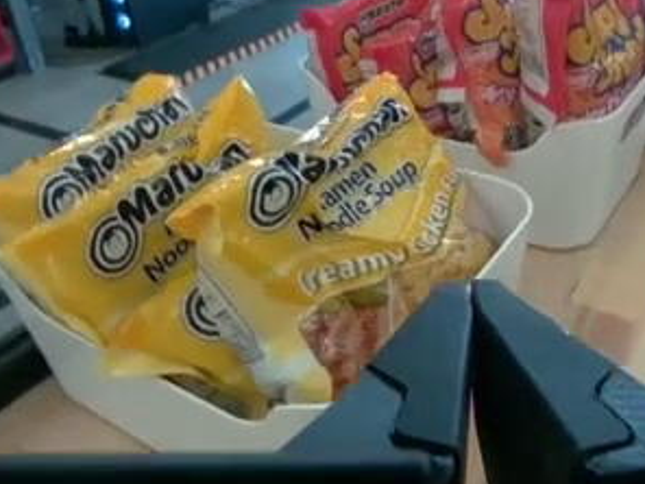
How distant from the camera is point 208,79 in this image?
125.08 inches

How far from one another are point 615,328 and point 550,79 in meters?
0.122

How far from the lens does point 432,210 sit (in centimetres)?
26.7

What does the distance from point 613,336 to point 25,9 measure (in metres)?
3.651

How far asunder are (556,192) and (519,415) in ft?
0.999

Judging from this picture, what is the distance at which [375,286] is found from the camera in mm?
242

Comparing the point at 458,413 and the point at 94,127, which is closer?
the point at 458,413

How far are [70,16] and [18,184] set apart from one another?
3964 mm

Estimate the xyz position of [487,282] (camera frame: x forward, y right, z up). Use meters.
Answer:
(0.104, 0.025, -0.006)

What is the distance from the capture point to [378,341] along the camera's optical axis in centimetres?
24.2

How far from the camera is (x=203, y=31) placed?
380.7 cm

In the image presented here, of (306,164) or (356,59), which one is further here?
(356,59)

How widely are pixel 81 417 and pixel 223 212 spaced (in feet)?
0.512

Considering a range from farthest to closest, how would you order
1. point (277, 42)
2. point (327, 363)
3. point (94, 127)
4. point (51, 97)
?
point (277, 42), point (51, 97), point (94, 127), point (327, 363)

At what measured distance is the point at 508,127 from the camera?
362 millimetres

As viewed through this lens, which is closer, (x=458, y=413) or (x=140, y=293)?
(x=458, y=413)

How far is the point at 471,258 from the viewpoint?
26.5 centimetres

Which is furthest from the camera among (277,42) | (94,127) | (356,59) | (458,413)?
(277,42)

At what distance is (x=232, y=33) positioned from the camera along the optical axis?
146.35 inches

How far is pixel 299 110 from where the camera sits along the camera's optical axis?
2796mm

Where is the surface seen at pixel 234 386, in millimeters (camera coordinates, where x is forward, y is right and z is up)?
(251, -29, -49)

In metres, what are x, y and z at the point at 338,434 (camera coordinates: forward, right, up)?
(0.062, 0.002, -0.017)

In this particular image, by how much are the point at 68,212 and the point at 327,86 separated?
201 mm
